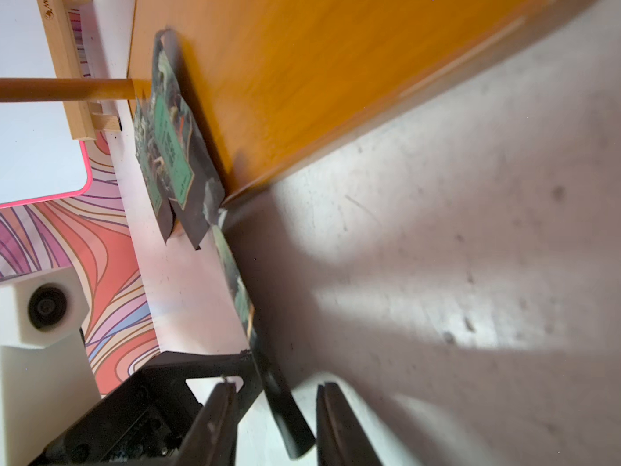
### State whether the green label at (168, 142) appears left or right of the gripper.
Left.

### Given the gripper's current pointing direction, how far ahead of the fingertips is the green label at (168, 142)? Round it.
Roughly 10 cm ahead of the tips.

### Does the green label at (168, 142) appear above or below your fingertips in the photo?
The green label at (168, 142) appears above the fingertips in the photo.

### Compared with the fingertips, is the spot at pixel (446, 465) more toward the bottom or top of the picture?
The spot at pixel (446, 465) is closer to the bottom edge than the fingertips.

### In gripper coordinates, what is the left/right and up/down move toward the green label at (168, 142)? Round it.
You'd move 6 cm left and 6 cm up.

